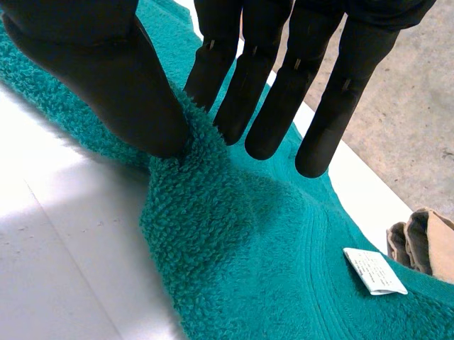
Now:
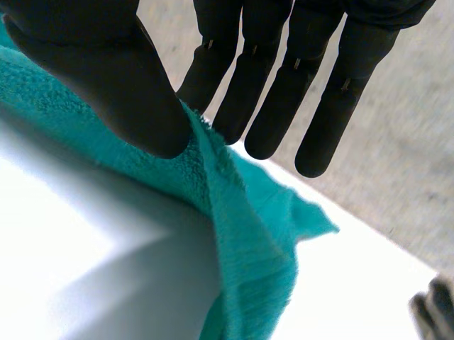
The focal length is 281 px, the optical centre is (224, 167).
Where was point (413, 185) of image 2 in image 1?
[431, 141]
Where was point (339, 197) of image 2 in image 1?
[353, 141]
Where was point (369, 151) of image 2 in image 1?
[397, 98]
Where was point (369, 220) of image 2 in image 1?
[377, 168]
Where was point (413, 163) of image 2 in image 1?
[439, 118]
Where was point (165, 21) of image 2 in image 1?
out of view
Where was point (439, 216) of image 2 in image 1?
[447, 175]
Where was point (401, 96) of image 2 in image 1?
[452, 42]
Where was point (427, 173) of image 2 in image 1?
[450, 130]
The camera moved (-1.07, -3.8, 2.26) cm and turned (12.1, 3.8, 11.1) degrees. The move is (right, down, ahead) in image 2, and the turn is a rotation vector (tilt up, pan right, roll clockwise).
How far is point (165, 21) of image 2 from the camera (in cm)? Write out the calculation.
In image 1: out of view, so can't triangulate
Depth ~ 69.7 cm
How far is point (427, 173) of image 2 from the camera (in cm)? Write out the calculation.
In image 1: (450, 130)
Lens distortion: small
Without the rotation = (450, 130) rotated by (-12.1, -3.8, -11.1) degrees = (412, 151)
Disparity in y = 151 - 173 = -22 px
Pixels from centre = 151 - 167 = -16 px
Depth = (focal length * move down - pixels from centre * move ahead) / disparity = (281 * (-3.8) - (-16) * 2.26) / (-22) = (-1067.8 - (-36.16)) / (-22) = -1031.64 / (-22) = 46.9 cm
